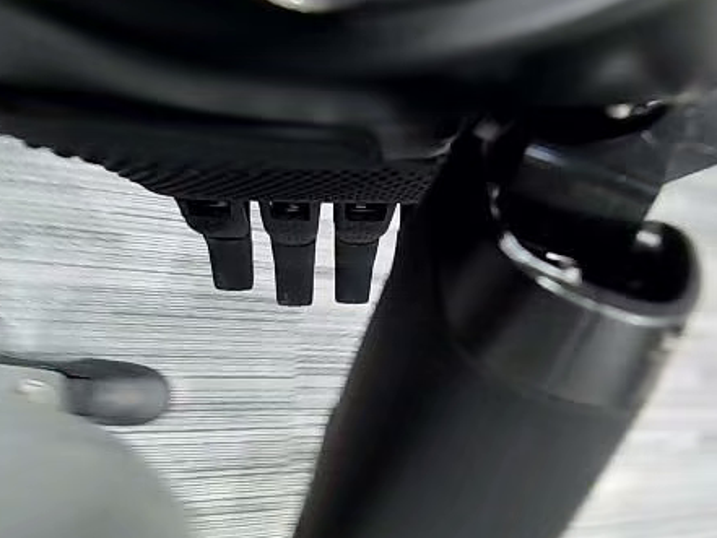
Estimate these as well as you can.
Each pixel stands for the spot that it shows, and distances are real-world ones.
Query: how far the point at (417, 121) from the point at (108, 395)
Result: 53.2 centimeters.
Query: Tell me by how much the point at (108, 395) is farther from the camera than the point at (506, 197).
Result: 43.2 centimeters.
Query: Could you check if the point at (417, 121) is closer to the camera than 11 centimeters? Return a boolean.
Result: True
